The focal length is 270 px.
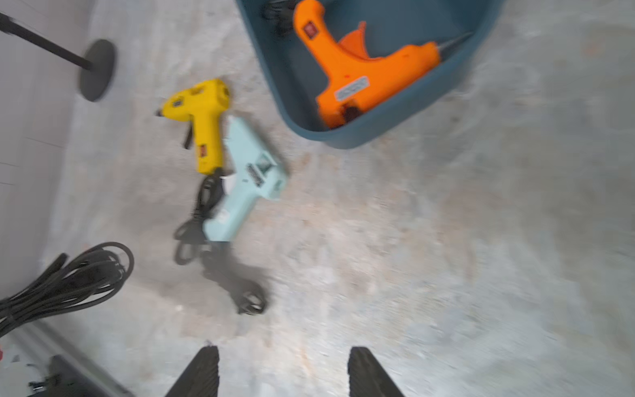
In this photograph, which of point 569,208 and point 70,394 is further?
point 70,394

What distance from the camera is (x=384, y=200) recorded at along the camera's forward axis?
258 millimetres

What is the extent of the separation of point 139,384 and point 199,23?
1.626ft

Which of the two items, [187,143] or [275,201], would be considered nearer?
[275,201]

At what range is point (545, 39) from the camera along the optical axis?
0.229m

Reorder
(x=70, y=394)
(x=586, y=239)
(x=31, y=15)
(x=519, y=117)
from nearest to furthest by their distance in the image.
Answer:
(x=586, y=239) < (x=519, y=117) < (x=70, y=394) < (x=31, y=15)

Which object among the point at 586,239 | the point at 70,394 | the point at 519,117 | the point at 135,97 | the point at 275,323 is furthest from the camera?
the point at 135,97

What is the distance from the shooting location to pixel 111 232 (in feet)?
1.372

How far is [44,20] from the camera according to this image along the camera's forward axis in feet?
1.746

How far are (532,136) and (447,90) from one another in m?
0.068

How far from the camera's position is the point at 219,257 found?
32.0 centimetres

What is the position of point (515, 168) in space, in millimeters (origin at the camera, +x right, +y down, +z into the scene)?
(145, -21, 225)

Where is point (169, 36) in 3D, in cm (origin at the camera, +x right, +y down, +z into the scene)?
(-24.5, -24.7, 42.2)

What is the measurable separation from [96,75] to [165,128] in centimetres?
24.5

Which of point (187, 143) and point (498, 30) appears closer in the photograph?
point (498, 30)

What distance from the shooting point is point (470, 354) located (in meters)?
0.219

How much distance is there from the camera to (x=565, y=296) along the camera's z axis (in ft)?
0.673

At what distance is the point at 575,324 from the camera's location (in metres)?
0.201

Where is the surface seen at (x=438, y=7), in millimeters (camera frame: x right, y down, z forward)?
(104, -157, 260)

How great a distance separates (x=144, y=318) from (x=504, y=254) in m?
0.427

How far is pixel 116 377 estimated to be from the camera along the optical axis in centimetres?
36.5

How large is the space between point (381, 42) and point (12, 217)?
2.502 feet

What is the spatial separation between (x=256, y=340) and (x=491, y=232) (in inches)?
9.43
